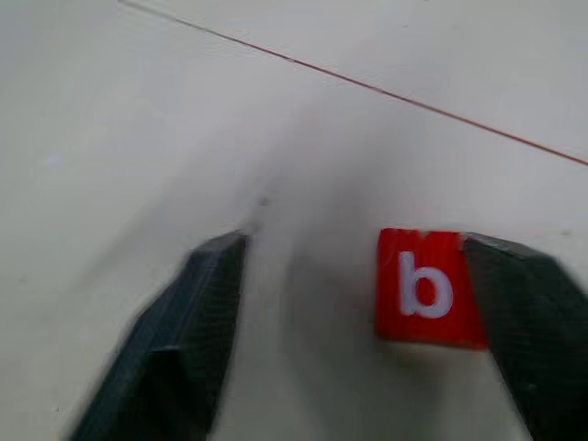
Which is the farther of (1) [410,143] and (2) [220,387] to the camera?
(1) [410,143]

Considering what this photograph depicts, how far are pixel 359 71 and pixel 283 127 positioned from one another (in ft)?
0.137

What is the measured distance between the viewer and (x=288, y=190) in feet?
0.389

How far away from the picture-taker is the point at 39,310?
10.4 centimetres

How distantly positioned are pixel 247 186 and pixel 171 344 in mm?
69

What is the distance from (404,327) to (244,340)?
41 mm

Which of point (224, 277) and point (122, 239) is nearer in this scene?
point (224, 277)

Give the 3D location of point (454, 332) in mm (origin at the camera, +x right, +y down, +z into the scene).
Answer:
(41, 28, 89)

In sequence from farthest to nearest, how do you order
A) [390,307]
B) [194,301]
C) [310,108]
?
[310,108] → [390,307] → [194,301]

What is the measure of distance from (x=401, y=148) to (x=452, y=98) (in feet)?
0.104

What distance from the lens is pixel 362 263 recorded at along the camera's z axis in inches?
4.12

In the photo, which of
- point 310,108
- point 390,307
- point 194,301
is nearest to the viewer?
point 194,301

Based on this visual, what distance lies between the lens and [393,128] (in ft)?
0.423

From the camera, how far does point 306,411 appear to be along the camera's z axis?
0.084 metres

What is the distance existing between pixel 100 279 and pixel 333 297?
6.9cm

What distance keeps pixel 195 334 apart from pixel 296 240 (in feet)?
0.166

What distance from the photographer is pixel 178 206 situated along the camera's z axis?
119 mm

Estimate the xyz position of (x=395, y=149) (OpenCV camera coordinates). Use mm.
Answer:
(36, -24, 124)

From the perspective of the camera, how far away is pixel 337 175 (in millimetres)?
120

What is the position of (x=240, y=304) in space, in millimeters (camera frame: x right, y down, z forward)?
(-13, 23, 99)

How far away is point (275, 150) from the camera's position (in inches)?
5.03

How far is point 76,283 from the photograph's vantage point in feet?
0.352
